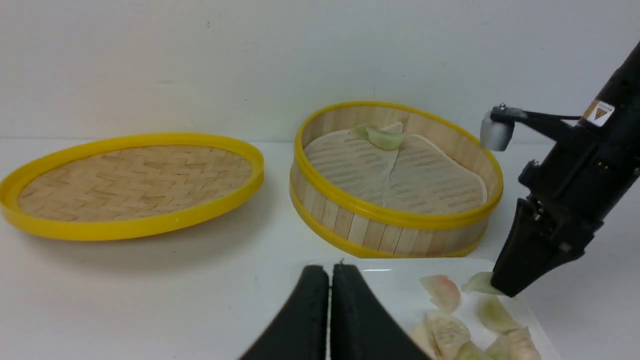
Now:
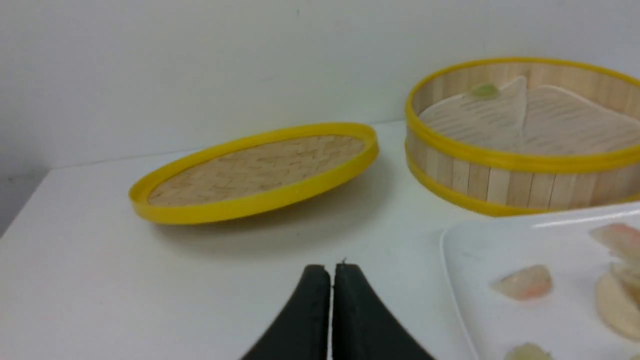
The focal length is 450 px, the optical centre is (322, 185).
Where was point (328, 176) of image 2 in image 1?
[208, 209]
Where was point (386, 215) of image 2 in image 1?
[261, 239]
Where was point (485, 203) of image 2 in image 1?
[346, 241]
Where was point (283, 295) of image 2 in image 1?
[149, 312]
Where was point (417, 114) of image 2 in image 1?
[305, 145]
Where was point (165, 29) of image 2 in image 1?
[61, 17]
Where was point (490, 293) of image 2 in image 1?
hidden
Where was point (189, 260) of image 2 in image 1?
[56, 267]
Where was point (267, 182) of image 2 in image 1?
[151, 193]
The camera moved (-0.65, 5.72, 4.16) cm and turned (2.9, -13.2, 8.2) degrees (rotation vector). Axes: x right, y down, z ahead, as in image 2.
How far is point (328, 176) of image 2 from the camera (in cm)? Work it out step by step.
In image 1: (208, 209)
Lens distortion: small
With the camera's turn undone = (208, 209) rotated by (-2.9, 13.2, -8.2) degrees = (319, 239)
Disparity in y = 239 - 176 = 63 px
Pixels from centre = 239 - 185 = 54 px
Depth = (focal length * move down - pixels from centre * move ahead) / disparity = (450 * 5.72 - 54 * 4.16) / 63 = (2574 - 224.64) / 63 = 2349.36 / 63 = 37.3 cm
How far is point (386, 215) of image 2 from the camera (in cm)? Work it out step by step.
In image 1: (261, 239)
Lens distortion: small
With the camera's turn undone = (261, 239) rotated by (-2.9, 13.2, -8.2) degrees = (375, 263)
Disparity in y = 263 - 215 = 48 px
Pixels from centre = 263 - 185 = 78 px
Depth = (focal length * move down - pixels from centre * move ahead) / disparity = (450 * 5.72 - 78 * 4.16) / 48 = (2574 - 324.48) / 48 = 2249.52 / 48 = 46.9 cm
